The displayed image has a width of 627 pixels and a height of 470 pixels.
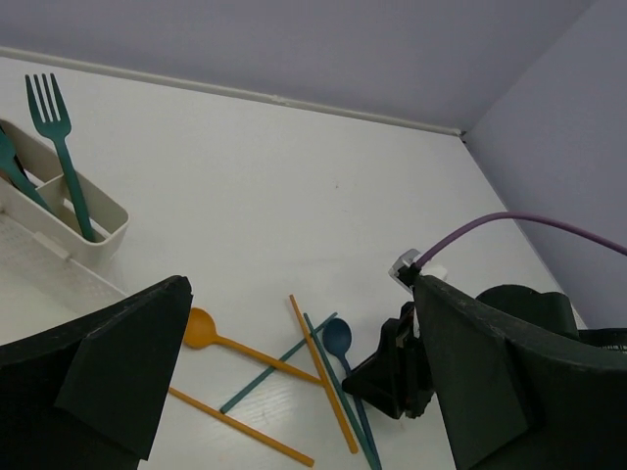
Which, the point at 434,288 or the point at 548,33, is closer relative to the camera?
the point at 434,288

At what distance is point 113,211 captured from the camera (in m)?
0.306

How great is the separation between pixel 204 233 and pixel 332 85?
1.446ft

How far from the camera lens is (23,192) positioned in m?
0.266

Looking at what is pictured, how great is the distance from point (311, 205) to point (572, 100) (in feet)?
2.046

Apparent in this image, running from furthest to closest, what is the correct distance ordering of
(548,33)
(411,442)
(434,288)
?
(548,33), (411,442), (434,288)

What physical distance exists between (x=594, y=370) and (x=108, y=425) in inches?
4.00

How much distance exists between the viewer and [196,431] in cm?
35.2

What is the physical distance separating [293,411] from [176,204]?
284mm

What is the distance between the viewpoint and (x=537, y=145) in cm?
85.1

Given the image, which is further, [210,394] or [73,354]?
[210,394]

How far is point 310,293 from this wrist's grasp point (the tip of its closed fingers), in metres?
0.349

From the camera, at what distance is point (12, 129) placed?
0.945ft

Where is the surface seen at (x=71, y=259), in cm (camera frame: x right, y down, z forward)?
(-18.8, 1.5, 29.1)

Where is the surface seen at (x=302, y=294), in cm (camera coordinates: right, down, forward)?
(-1.8, 6.8, 48.8)

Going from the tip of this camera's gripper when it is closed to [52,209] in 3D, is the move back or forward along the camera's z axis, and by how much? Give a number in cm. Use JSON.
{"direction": "forward", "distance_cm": 15.1}

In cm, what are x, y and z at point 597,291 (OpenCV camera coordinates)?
(56.0, 10.1, 75.6)

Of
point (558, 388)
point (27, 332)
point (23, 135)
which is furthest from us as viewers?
point (27, 332)

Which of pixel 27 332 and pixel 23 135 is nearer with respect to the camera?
pixel 23 135

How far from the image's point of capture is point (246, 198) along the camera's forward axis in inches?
21.19

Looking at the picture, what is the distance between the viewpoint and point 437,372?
126 millimetres

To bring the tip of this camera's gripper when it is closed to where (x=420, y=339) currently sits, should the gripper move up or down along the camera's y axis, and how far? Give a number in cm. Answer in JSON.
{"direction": "down", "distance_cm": 7.5}

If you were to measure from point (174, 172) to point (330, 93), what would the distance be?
1.298ft

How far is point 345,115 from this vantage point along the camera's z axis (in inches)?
31.28

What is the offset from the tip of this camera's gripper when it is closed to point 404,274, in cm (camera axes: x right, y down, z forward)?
(8.8, 1.5, 20.8)

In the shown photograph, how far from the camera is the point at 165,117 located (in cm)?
56.0

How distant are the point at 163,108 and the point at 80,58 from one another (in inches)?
5.79
